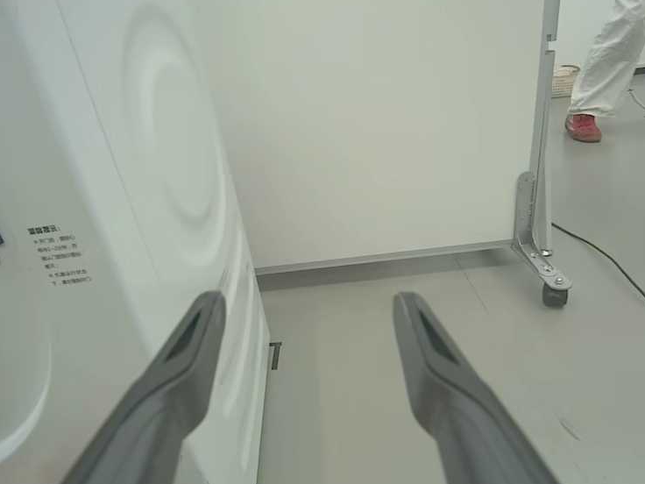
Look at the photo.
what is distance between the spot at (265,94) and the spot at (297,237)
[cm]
29.9 centimeters.
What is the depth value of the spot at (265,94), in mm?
859 millimeters.
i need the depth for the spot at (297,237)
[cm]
97.9 centimeters.
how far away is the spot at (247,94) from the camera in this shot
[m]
0.858 meters.
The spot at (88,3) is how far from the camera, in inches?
12.4 inches.
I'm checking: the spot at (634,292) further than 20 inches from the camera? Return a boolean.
True
